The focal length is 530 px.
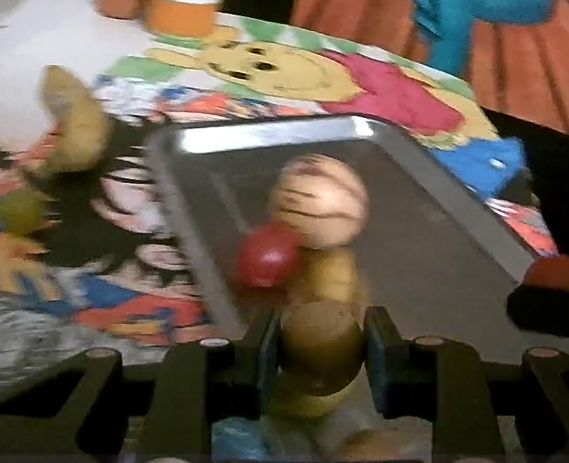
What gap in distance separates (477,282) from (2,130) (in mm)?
329

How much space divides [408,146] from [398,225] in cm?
8.9

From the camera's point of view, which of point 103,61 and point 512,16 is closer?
point 103,61

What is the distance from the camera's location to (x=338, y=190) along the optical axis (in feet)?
0.878

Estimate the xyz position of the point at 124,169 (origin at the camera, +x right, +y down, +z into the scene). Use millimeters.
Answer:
(-102, -38, 320)

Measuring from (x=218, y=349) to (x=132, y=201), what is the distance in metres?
0.207

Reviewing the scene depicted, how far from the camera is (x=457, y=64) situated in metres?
0.813

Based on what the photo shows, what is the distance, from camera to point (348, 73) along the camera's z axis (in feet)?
1.783

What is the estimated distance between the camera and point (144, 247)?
0.270 meters

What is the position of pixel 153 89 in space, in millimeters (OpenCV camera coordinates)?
(-110, -116, 413)

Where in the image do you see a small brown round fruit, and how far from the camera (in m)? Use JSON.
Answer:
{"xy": [320, 334], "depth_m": 0.135}

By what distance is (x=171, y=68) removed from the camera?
0.470 metres

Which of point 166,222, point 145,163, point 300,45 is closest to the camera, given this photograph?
point 166,222

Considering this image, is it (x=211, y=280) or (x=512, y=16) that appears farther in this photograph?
(x=512, y=16)

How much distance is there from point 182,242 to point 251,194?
77mm

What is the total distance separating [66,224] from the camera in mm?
266

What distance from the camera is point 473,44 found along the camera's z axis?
0.788 m

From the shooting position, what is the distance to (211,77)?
467 millimetres
